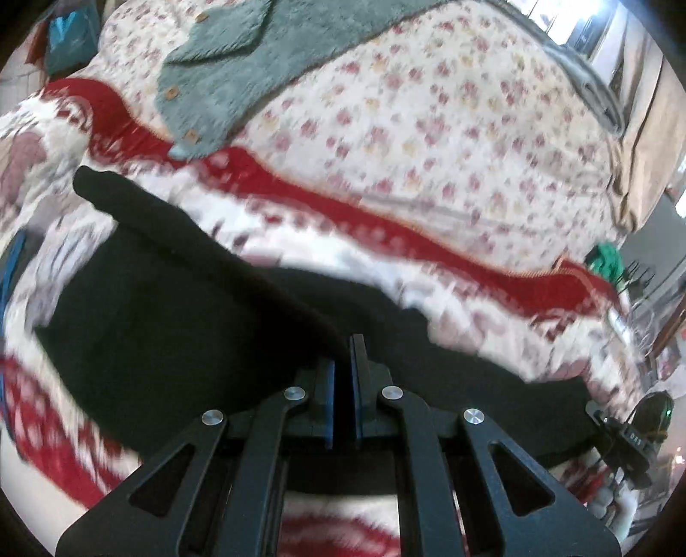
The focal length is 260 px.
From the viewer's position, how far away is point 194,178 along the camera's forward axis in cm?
27.5

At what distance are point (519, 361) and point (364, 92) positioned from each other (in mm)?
489

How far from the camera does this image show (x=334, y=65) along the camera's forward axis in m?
0.345

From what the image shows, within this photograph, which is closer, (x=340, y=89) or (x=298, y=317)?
(x=298, y=317)

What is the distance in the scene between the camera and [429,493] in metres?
0.040

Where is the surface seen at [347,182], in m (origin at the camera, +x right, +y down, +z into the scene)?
(0.012, -0.161, 0.413)

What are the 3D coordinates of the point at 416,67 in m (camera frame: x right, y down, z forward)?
(0.139, -0.385, 0.344)

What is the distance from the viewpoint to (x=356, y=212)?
1.317 feet

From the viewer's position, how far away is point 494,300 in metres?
0.393

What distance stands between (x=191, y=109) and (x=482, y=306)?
0.578 meters

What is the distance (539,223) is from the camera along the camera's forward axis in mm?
443

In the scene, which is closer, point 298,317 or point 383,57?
point 298,317

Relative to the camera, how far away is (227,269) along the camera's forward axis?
12.3cm

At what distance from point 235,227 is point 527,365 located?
1.411 ft

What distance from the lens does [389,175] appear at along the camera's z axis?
1.334ft

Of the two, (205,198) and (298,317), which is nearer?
(298,317)

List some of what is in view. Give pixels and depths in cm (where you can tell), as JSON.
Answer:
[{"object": "black pants", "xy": [172, 326]}, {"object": "patterned bed", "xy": [429, 129], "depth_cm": 39.2}]

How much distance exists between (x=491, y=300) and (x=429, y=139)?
0.969 feet
